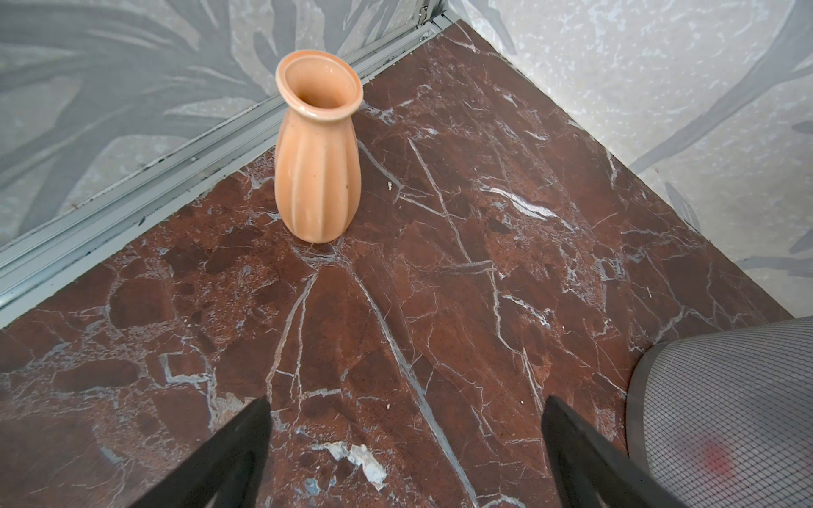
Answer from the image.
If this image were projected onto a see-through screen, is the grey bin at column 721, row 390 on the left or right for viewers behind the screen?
Left.
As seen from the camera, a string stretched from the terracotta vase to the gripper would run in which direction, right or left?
Right.
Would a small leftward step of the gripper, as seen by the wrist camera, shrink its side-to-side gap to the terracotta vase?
Yes.
